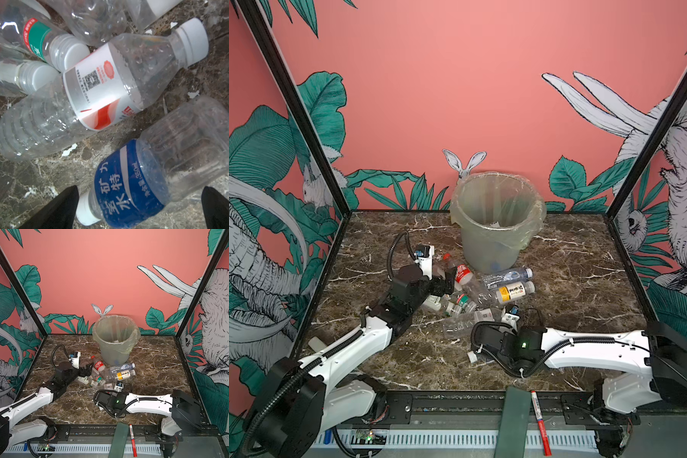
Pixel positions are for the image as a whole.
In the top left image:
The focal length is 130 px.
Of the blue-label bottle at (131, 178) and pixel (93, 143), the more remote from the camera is pixel (93, 143).
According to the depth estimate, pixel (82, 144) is 19.1 cm from the camera.
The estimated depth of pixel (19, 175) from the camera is 24.3 cm.
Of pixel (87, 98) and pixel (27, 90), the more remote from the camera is pixel (27, 90).
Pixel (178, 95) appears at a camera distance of 13.6 cm.
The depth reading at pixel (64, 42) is 14.6 cm.
